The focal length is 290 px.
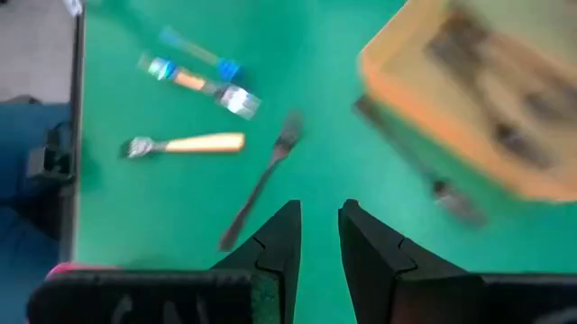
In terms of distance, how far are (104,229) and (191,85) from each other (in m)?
0.250

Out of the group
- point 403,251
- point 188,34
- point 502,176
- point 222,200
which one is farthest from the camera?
point 188,34

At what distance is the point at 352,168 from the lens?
374 mm

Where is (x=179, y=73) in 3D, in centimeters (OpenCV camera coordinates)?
(-17.8, -14.4, 46.4)

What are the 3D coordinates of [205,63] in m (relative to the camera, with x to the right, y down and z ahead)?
(-0.137, -0.160, 0.463)

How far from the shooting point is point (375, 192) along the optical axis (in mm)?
361

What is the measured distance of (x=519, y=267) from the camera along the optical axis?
1.019ft

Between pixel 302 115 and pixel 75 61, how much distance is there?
1.442ft

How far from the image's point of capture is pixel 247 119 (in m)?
0.421

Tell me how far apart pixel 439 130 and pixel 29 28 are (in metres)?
2.221

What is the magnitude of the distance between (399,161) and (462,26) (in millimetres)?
212

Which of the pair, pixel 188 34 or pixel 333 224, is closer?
pixel 333 224

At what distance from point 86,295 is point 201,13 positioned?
21.55 inches

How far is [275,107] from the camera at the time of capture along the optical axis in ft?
1.374

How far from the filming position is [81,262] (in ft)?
1.342

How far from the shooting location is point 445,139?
0.359m

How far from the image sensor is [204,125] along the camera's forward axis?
432 millimetres

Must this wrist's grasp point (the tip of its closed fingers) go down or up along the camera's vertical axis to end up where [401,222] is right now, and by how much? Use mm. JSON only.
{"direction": "down", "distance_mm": 52}

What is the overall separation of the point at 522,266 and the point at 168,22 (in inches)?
24.22

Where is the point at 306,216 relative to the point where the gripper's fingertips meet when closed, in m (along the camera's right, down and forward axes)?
(0.009, 0.048, 0.260)

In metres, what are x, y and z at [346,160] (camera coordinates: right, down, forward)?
(0.072, -0.004, 0.378)

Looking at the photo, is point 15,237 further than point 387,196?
Yes

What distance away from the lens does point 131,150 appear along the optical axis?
0.434m

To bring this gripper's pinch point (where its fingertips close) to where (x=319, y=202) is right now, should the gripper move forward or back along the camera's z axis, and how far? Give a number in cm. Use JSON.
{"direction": "forward", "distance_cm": 26.2}

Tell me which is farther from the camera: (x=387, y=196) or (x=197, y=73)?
(x=197, y=73)

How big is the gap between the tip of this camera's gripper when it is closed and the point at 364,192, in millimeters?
267

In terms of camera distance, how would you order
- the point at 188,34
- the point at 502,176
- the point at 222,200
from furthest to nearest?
the point at 188,34, the point at 222,200, the point at 502,176
